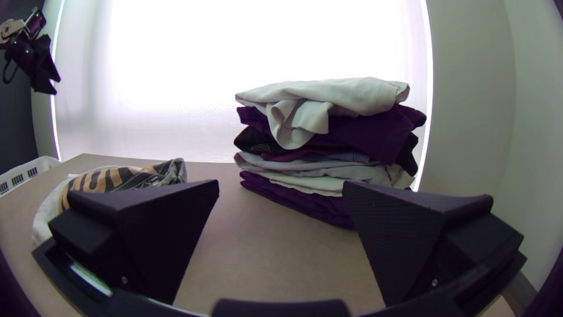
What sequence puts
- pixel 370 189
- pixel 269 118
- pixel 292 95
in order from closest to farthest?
pixel 370 189 < pixel 292 95 < pixel 269 118

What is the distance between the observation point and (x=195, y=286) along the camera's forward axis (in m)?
0.17

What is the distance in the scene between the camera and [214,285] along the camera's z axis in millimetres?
176

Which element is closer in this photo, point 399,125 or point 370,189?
point 370,189

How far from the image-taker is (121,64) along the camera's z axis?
22.60 inches

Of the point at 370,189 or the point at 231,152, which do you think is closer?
the point at 370,189

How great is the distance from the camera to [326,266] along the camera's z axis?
0.683 feet

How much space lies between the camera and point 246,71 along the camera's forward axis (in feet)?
1.98

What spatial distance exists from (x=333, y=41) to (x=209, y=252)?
2.104 ft

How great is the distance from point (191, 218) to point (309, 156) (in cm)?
25.9

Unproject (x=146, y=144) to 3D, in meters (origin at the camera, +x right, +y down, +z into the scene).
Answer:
(-0.515, 0.036, 0.644)

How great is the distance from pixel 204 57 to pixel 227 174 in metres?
0.38

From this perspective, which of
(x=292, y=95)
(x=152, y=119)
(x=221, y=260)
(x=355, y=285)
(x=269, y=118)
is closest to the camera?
(x=355, y=285)

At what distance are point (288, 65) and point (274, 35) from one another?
0.353 ft

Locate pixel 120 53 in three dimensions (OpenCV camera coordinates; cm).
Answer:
(-64.7, -32.7, 56.2)

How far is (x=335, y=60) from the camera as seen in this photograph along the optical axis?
23.62 inches

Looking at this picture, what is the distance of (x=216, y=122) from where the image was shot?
24.86 inches

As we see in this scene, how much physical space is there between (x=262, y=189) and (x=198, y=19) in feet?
1.89

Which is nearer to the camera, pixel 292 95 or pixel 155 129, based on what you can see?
pixel 292 95

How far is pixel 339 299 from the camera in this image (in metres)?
0.15

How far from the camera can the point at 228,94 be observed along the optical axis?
0.61 meters

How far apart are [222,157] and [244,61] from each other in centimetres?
32.0

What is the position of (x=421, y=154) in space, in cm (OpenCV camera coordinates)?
(55.7, 8.0, 66.5)
